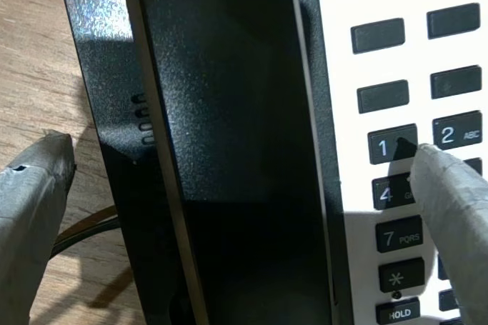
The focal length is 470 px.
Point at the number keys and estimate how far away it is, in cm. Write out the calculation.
Pixel: (455, 133)
Edge pixels: (434, 136), (481, 125)
Size in the image = √((481 - 434)² + (136 - 125)²) = 48 px
Actual size ≈ 1.4 cm
Depth = focal length × actual size / size in the image = 470 × 1.4 / 48 = 13.7 cm
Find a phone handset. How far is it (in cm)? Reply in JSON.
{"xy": [234, 126], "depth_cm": 10.3}
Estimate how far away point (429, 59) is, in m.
0.131
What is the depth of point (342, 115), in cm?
13.5
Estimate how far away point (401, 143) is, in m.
0.138
